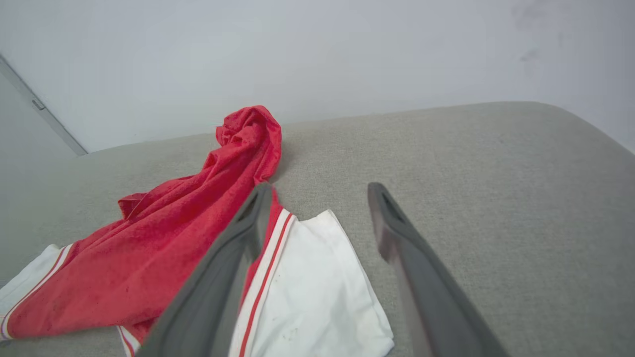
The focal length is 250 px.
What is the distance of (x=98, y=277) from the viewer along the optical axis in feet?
0.77

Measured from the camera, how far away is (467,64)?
531mm

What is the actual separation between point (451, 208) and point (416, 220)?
4.0 cm

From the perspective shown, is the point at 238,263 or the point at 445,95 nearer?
the point at 238,263

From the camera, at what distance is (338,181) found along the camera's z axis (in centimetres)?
30.7

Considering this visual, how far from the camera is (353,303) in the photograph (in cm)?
19.5

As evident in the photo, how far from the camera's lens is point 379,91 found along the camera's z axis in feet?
1.96

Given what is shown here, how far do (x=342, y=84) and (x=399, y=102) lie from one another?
152 millimetres

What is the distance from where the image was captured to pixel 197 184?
0.29 m

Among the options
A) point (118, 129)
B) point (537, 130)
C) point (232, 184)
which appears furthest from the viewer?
point (118, 129)

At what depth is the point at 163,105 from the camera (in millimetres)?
703

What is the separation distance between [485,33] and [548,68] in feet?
0.57

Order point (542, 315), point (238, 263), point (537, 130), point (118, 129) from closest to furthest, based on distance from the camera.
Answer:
point (238, 263), point (542, 315), point (537, 130), point (118, 129)

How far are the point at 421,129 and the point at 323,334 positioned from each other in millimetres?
316

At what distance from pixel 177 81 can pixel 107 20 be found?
20.4 cm

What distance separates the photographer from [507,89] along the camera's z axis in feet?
1.81

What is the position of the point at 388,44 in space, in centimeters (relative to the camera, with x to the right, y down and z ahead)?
(16.0, -28.7, 52.7)

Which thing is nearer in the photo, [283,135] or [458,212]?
[458,212]

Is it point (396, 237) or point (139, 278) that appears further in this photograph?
point (139, 278)

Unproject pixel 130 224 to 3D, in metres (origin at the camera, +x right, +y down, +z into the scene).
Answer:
(-0.208, 0.056, 0.265)

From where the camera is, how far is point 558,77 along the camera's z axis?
51.8cm

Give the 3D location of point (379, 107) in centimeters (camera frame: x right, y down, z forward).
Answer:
(16.2, -17.3, 62.2)

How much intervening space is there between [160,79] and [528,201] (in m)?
0.82
